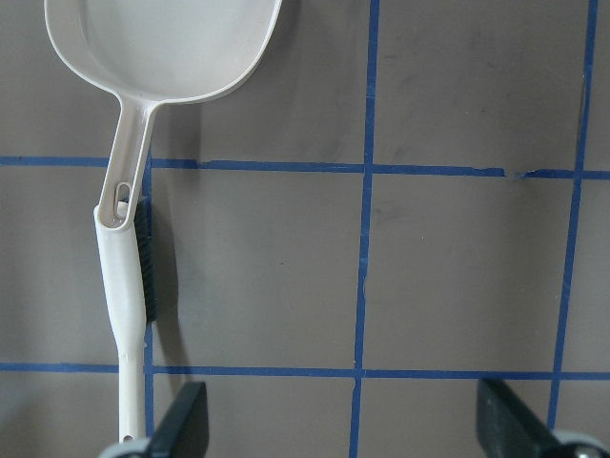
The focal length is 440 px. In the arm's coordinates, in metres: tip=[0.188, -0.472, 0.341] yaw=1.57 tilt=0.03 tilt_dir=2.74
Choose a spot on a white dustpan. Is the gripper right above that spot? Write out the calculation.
White dustpan: pixel (155, 52)
Where the gripper would land: (315, 260)
Offset right in the picture: about -0.166 m
Offset up in the picture: about 0.227 m
Picture right, in the arm's axes = (cos(yaw), sin(yaw)) = (cos(1.57), sin(1.57)) = (0.001, 1.000)
Picture up, in the arm's axes = (-sin(yaw), cos(yaw)) = (-1.000, 0.001)
Move = offset right * picture right + offset up * picture up = -0.166 * (0.001, 1.000) + 0.227 * (-1.000, 0.001) = (-0.227, -0.166) m
New position = tip + move = (0.188, -0.472) + (-0.227, -0.166) = (-0.039, -0.638) m
Distance to move = sqrt((-0.227)^2 + (-0.166)^2) = 0.281 m
Lined up (within 0.02 m)? 0.281 >= 0.02, so no
